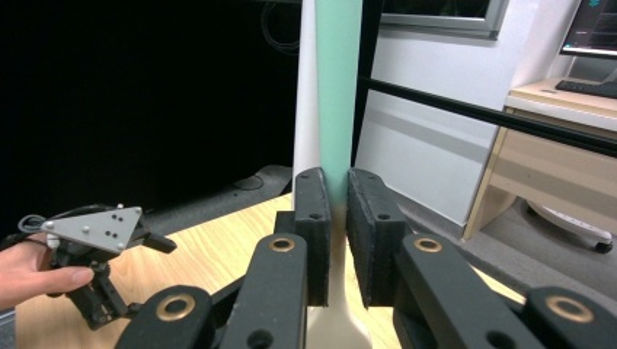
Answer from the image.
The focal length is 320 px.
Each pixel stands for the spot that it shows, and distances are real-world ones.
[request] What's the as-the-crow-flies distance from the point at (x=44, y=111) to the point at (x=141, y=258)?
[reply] Roughly 853 millimeters.
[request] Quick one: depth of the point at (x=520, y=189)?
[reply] Roughly 1308 millimeters.
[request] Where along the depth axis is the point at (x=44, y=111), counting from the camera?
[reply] Roughly 1029 millimeters.
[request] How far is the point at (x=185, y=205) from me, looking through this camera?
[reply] Roughly 1670 millimeters.
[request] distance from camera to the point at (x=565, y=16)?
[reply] Roughly 1285 millimeters.
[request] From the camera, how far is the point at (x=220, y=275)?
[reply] Roughly 496 millimeters.
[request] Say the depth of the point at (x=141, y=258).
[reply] Roughly 519 millimeters.
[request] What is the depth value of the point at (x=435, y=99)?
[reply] Roughly 1172 millimeters.
